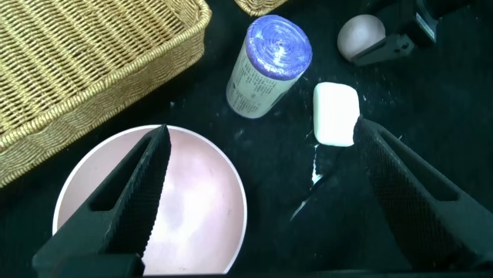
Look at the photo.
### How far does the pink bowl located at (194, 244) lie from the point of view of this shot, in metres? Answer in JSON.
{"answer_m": 0.259}

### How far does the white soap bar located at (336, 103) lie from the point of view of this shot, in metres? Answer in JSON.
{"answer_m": 0.333}

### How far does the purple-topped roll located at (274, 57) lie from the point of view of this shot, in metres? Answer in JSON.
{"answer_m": 0.217}

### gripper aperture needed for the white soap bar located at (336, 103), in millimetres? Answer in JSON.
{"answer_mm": 63}

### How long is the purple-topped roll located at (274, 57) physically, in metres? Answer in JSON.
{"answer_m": 0.117}

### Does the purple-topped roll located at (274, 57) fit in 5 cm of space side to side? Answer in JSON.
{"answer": false}

